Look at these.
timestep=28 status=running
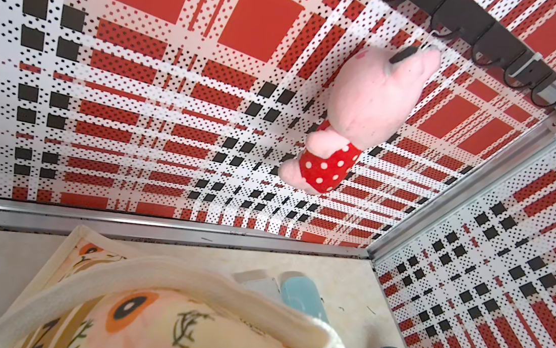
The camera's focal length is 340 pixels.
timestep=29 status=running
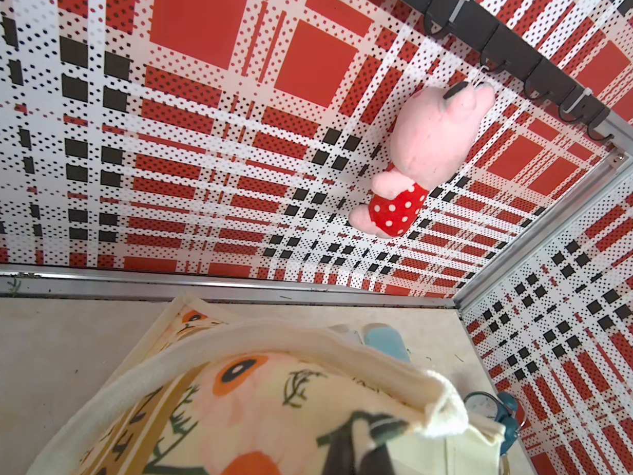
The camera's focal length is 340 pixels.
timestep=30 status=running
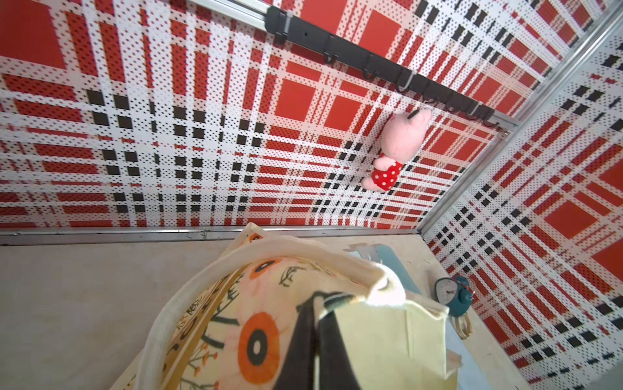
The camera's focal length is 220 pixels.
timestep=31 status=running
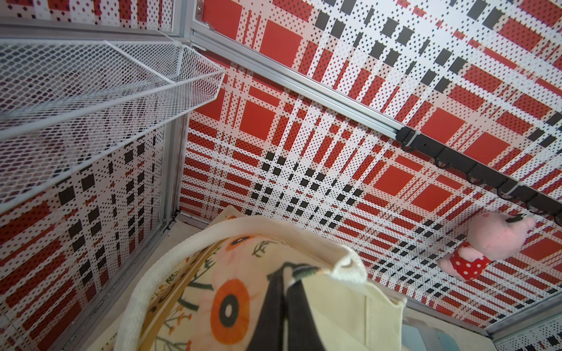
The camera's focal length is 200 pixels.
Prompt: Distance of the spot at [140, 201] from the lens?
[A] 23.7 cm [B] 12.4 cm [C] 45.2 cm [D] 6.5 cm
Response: C

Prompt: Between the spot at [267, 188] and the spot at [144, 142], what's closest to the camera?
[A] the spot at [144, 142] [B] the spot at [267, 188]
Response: A

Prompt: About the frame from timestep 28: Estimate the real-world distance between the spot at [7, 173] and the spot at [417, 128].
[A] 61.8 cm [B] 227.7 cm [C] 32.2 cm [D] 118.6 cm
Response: A

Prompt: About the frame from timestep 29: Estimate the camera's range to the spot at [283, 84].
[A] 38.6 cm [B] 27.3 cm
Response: A

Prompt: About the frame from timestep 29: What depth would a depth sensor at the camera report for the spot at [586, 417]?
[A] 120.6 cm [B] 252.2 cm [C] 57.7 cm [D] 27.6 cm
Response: C

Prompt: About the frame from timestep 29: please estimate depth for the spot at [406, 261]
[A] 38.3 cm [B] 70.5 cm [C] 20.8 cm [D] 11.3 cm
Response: B

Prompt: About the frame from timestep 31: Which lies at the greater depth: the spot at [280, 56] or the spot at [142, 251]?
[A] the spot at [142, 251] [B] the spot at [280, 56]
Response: A

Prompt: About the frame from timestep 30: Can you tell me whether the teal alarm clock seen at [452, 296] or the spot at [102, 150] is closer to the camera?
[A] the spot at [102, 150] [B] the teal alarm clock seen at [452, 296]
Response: A

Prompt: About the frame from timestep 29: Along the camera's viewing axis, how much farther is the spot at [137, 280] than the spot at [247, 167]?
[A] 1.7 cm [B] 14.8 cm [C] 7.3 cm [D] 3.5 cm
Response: C

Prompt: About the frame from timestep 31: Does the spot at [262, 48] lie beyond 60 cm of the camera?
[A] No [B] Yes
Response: A

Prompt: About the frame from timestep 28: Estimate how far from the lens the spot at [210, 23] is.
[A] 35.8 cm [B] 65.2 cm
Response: A

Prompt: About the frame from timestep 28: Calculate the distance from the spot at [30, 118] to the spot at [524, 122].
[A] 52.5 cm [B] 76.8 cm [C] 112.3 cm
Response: B

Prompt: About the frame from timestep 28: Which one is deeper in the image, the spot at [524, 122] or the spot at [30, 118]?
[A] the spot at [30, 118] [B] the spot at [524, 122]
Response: B

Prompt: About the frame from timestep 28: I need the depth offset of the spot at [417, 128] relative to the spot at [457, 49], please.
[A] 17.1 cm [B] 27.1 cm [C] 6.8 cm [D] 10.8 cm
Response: D

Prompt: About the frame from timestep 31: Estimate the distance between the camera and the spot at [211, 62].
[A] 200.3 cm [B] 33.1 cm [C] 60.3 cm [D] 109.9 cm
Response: B

